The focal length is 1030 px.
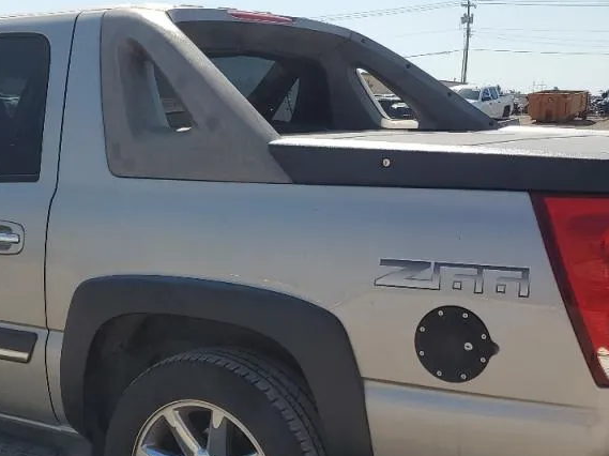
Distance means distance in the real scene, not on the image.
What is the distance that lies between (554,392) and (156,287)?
3.98 feet

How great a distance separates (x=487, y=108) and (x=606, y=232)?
4513 centimetres

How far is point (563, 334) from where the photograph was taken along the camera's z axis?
8.46 ft

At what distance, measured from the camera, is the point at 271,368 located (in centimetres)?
307

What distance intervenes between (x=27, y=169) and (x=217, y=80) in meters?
0.79

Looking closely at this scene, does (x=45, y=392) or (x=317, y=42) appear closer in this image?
(x=45, y=392)

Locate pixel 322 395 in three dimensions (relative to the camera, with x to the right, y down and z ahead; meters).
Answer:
(0.05, 0.47, 2.89)

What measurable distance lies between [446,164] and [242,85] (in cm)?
157

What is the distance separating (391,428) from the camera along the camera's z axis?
281cm

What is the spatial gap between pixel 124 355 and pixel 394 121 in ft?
6.21

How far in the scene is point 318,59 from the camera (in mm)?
4528

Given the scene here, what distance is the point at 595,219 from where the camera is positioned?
258cm

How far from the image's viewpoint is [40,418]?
3.56 metres

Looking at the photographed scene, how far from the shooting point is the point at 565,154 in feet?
8.80

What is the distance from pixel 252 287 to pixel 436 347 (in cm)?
58

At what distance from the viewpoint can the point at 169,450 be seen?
331 cm

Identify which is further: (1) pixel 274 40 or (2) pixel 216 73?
(1) pixel 274 40

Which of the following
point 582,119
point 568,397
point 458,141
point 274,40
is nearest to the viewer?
point 568,397

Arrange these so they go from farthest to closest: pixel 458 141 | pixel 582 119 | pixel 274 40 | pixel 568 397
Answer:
1. pixel 582 119
2. pixel 274 40
3. pixel 458 141
4. pixel 568 397

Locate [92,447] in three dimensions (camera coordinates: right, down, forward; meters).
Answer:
(-0.74, 0.77, 3.51)

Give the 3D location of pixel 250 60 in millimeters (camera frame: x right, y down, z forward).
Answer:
(-220, -668, 4210)

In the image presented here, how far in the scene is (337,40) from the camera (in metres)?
4.57

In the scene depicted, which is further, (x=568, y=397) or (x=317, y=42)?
(x=317, y=42)
